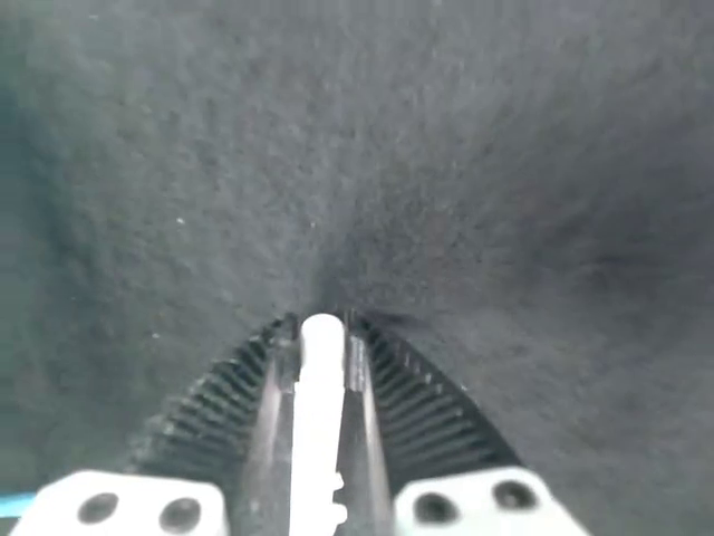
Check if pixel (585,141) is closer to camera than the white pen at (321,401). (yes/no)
yes

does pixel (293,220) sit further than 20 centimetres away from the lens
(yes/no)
no

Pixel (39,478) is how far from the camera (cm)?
Pixel (39,478) sits 17.1 centimetres from the camera.

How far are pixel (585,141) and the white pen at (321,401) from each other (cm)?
The real-world distance between pixel (585,141) and the white pen at (321,401) is approximately 8.4 centimetres.

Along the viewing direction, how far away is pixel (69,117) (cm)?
The camera is separated from pixel (69,117) by 10.8 centimetres.

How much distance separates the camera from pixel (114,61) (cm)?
From the viewpoint of this photo, pixel (114,61) is 10.2 centimetres away.

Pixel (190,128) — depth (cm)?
From the lens, pixel (190,128) is about 10.8 centimetres away.

